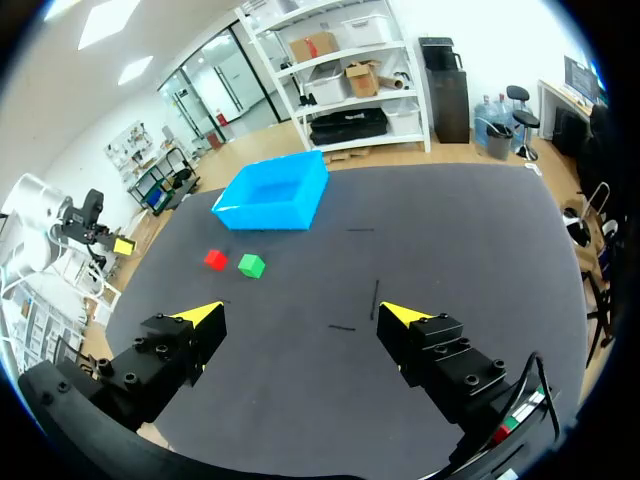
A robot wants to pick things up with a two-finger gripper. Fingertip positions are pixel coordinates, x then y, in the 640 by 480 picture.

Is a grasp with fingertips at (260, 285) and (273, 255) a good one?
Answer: No

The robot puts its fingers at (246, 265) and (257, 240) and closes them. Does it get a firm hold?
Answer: No

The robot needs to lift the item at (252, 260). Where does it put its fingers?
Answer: [[247, 283], [259, 255]]

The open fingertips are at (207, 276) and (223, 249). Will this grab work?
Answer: Yes

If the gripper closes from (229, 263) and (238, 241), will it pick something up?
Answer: No

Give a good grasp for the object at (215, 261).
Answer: [[205, 265], [232, 255]]

